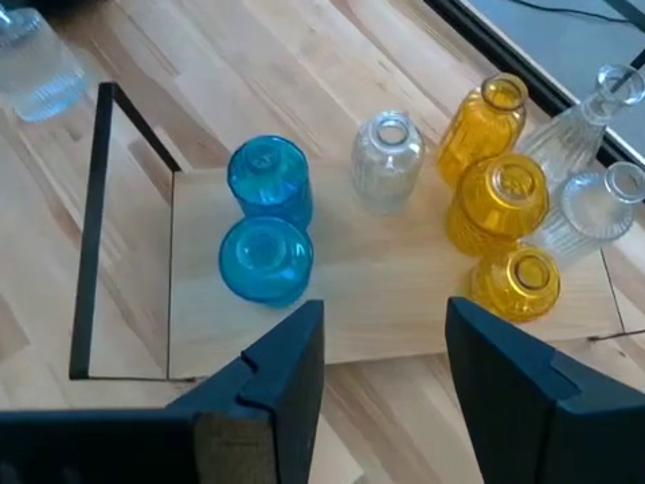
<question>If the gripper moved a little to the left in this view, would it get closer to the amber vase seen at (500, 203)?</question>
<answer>no</answer>
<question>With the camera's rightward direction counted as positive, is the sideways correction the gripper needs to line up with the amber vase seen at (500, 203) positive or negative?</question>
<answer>positive</answer>
